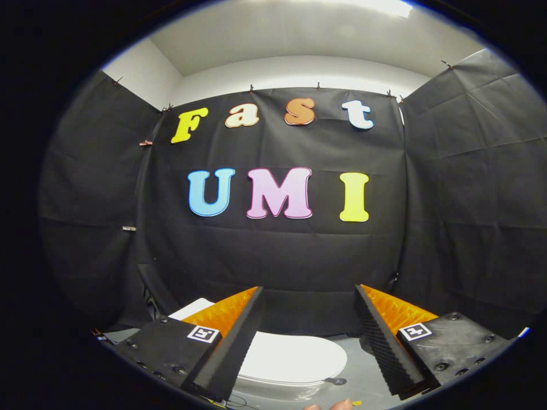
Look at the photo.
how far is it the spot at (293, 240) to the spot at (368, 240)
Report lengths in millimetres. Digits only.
433
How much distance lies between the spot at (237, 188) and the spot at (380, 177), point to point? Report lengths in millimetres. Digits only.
849
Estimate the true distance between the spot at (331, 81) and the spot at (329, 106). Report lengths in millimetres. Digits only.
345
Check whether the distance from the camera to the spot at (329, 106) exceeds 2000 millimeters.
no
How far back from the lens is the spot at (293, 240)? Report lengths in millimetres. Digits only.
999
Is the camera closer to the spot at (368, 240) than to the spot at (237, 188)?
yes
